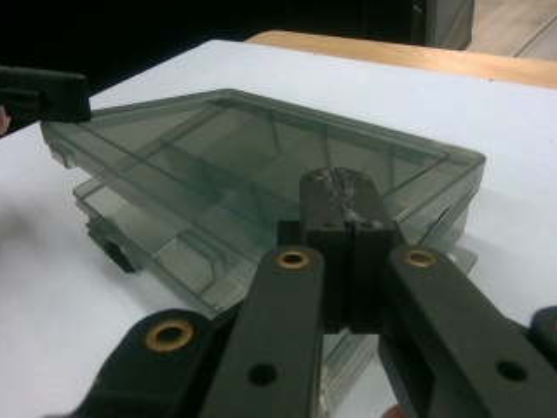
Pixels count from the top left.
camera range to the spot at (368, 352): 0.152 metres
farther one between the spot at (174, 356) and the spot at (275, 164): the spot at (275, 164)
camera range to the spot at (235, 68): 0.460 metres
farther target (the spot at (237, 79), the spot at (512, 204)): the spot at (237, 79)
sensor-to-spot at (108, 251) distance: 0.219 metres
